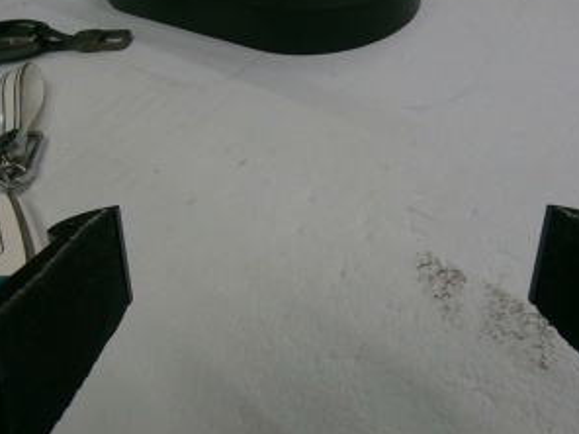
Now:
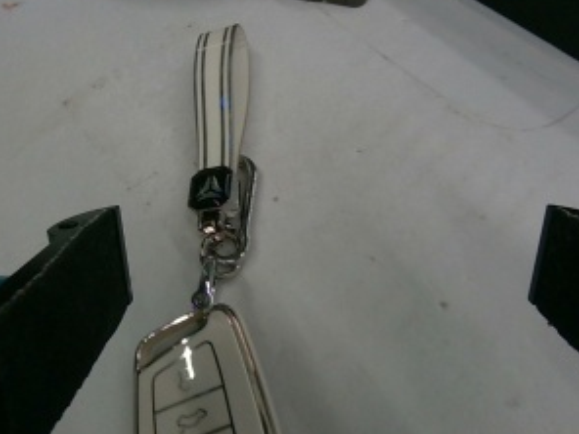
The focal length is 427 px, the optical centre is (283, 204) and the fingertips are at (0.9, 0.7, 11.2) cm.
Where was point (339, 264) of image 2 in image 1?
[94, 168]
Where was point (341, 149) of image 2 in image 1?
[103, 116]
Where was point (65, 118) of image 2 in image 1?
out of view
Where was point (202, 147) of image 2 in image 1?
[2, 125]
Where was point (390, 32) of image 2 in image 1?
[142, 57]
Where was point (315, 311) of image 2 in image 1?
[76, 193]
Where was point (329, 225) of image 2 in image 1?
[90, 152]
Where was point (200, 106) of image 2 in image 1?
[1, 106]
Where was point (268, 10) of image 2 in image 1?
[64, 62]
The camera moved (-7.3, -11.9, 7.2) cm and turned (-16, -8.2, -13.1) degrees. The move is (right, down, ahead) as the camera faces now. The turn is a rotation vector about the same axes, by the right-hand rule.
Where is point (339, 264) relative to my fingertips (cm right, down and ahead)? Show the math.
In image 1: (94, 168)
Lens distortion: small
Without the rotation = (94, 168) rotated by (16, 8.2, 13.1) degrees = (179, 10)
Shift in y = 10 - 264 = -254 px
Pixels from centre = 10 - 204 = -194 px
Depth = (focal length * move down - pixels from centre * move ahead) / shift = (427 * (-11.9) - (-194) * 7.2) / (-254) = (-5081.3 - (-1396.8)) / (-254) = -3684.5 / (-254) = 14.5 cm
Right of the camera = (x - centre x) * depth / focal length = (339 - 283) * 14.5 / 427 = 1.9 cm
Down from the camera = (y - centre y) * depth / focal length = (264 - 204) * 14.5 / 427 = 2.0 cm
From the fingertips = (right, down, depth) - fingertips = (1.9, 2.0, 14.5) - (0.9, 0.7, 11.2) = (1.0, 1.3, 3.3) cm
Between the fingers? no
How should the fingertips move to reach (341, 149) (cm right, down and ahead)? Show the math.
In image 1: (103, 116)
Lens distortion: small
Without the rotation = (103, 116) rotated by (16, 8.2, 13.1) degrees = (195, -47)
Shift in y = -47 - 149 = -196 px
Pixels from centre = -47 - 204 = -251 px
Depth = (focal length * move down - pixels from centre * move ahead) / shift = (427 * (-11.9) - (-251) * 7.2) / (-196) = (-5081.3 - (-1807.2)) / (-196) = -3274.1 / (-196) = 16.7 cm
Right of the camera = (x - centre x) * depth / focal length = (341 - 283) * 16.7 / 427 = 2.3 cm
Down from the camera = (y - centre y) * depth / focal length = (149 - 204) * 16.7 / 427 = -2.2 cm
From the fingertips = (right, down, depth) - fingertips = (2.3, -2.2, 16.7) - (0.9, 0.7, 11.2) = (1.4, -2.9, 5.5) cm
Between the fingers? no
